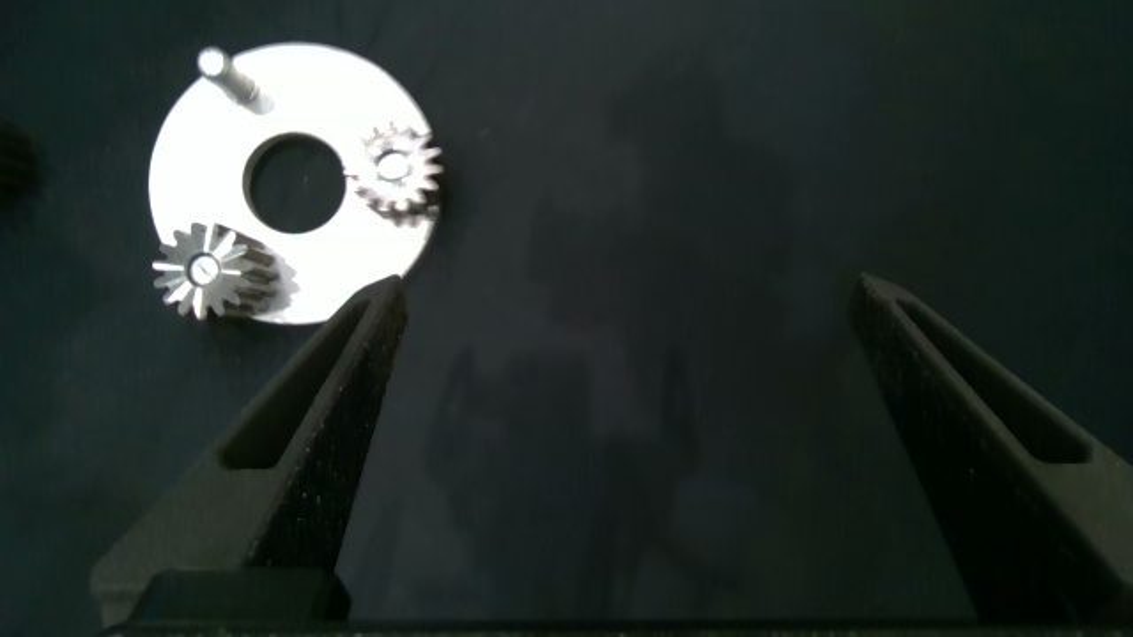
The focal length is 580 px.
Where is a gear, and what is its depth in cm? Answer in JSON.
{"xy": [218, 268], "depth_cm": 24.8}
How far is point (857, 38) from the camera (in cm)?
30.8
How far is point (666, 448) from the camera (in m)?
0.29
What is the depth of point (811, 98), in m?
0.30
